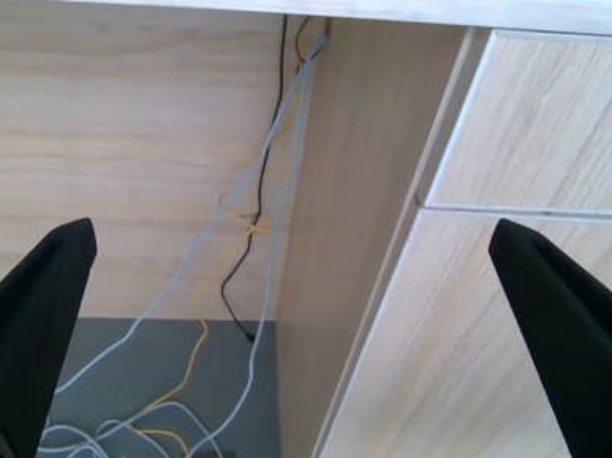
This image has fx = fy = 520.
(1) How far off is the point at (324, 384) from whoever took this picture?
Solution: 0.627 metres
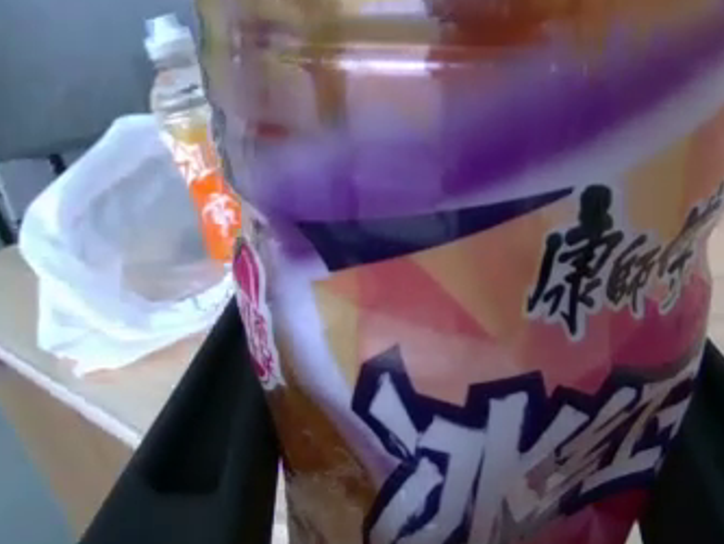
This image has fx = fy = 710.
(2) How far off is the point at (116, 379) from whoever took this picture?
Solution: 0.560 metres
